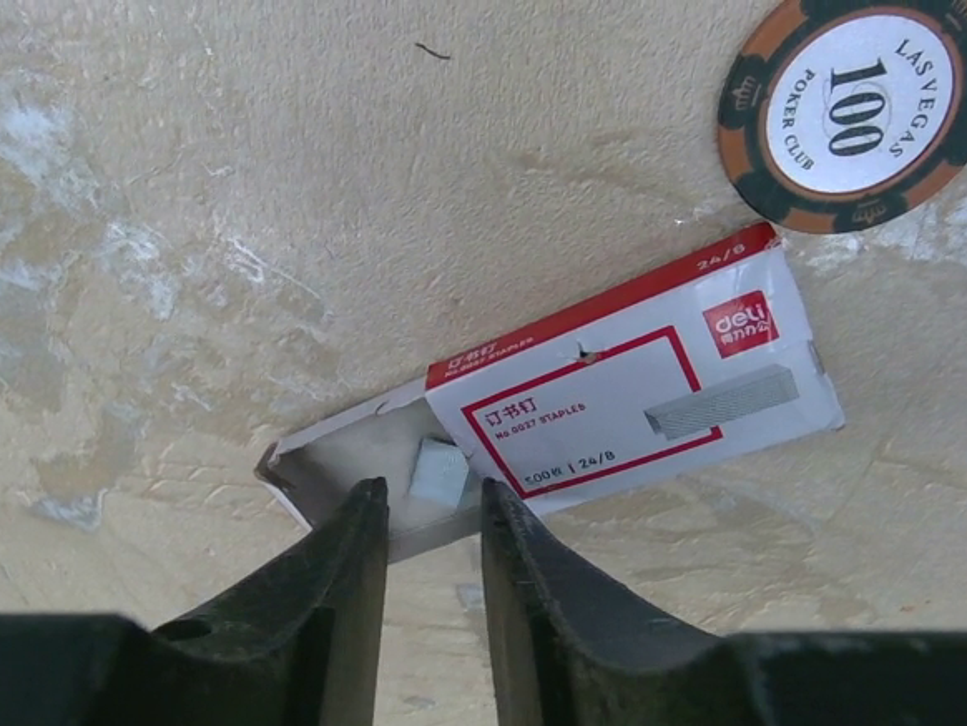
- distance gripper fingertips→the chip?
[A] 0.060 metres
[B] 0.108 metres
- [B] 0.108 metres
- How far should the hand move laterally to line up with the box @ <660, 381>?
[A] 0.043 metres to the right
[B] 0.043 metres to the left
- [A] 0.043 metres to the right
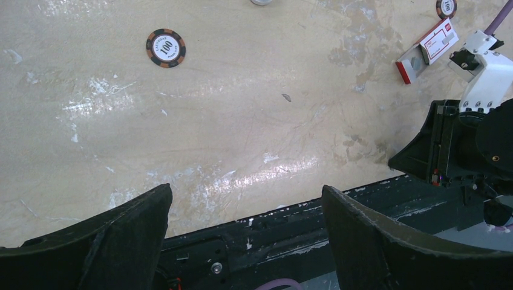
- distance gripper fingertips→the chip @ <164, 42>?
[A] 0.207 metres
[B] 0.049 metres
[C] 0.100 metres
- [A] 0.207 metres
